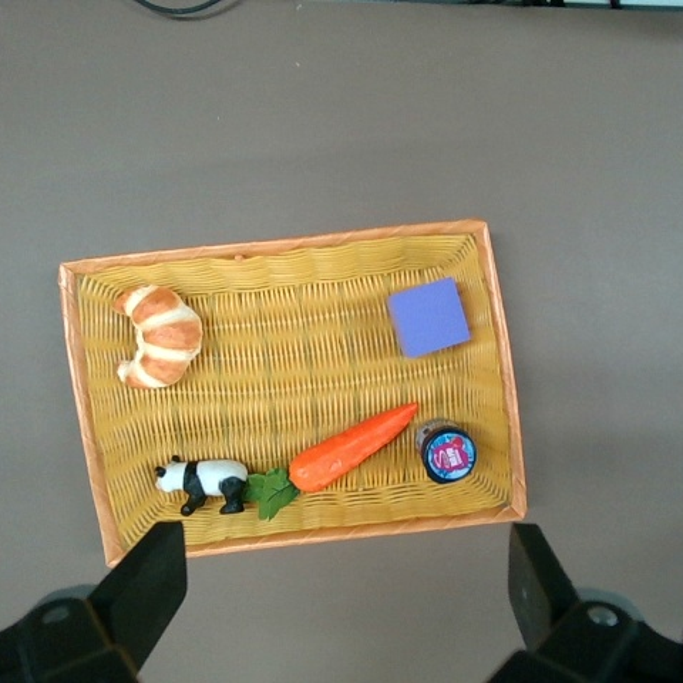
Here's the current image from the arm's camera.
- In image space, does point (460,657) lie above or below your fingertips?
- below
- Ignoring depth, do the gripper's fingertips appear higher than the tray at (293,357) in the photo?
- no
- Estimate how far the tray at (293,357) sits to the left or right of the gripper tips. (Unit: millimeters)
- 80 millimeters left
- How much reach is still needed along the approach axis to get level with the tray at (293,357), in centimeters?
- 40.2 centimeters
